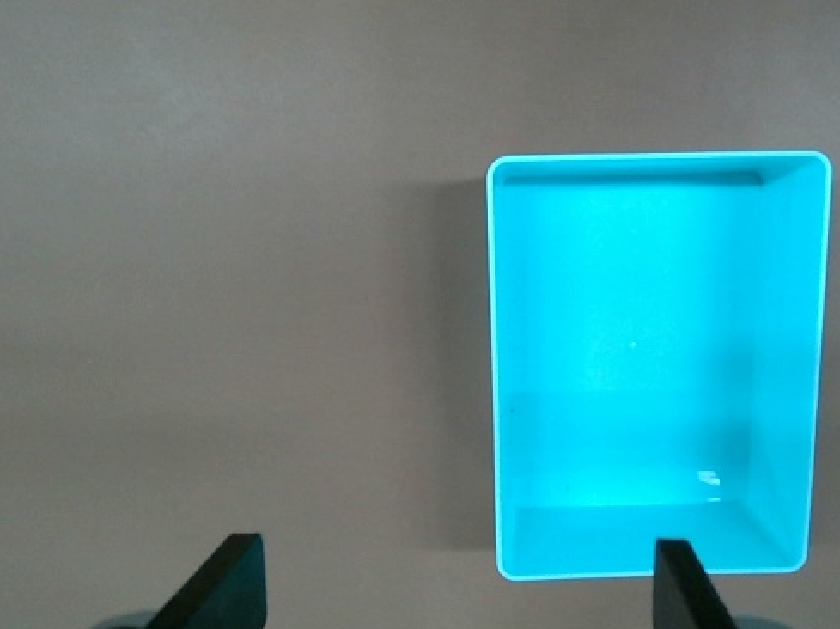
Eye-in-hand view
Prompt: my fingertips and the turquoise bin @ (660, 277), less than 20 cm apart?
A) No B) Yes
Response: A

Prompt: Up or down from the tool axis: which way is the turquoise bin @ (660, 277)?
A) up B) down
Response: A

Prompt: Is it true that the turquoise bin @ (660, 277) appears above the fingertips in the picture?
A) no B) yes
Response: B

